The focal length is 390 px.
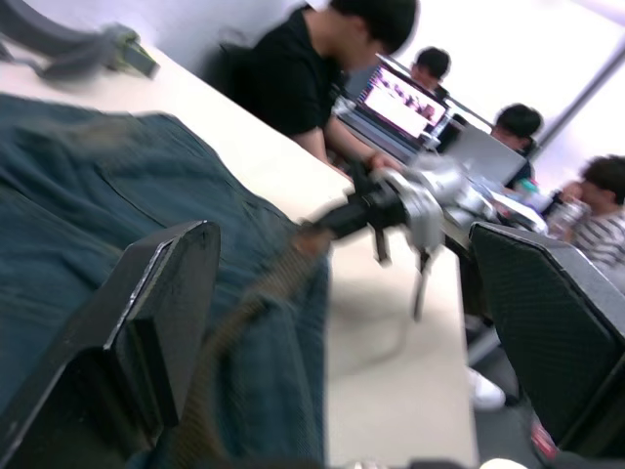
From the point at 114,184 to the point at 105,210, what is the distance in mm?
40

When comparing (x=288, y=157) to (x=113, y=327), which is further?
(x=288, y=157)

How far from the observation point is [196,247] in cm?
8.4

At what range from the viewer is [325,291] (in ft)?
1.37

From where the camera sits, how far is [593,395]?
6.1 centimetres

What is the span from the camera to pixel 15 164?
31.1cm

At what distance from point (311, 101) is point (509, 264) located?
3.140 feet

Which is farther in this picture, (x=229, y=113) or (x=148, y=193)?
(x=229, y=113)

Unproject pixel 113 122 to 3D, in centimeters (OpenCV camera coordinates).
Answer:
(-21.0, -11.8, 41.3)

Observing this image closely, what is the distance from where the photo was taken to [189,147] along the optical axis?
0.47 m

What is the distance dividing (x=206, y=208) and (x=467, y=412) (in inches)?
14.12

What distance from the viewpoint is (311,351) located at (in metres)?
0.34

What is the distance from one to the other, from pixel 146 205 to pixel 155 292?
0.35 m

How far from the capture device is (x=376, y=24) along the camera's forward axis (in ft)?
3.12

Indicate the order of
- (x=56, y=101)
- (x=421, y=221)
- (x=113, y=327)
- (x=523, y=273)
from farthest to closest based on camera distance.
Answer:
(x=56, y=101), (x=421, y=221), (x=523, y=273), (x=113, y=327)

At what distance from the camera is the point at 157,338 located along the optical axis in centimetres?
6.2

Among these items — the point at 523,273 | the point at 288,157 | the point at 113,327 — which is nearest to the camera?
the point at 113,327

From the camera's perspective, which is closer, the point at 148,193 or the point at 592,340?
the point at 592,340

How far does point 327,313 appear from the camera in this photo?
396mm

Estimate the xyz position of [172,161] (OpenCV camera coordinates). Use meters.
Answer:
(-0.155, -0.080, 0.437)

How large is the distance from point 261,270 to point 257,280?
0.03 meters

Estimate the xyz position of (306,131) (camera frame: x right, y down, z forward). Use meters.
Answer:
(-0.009, -0.258, 0.989)

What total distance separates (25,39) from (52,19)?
8.2cm
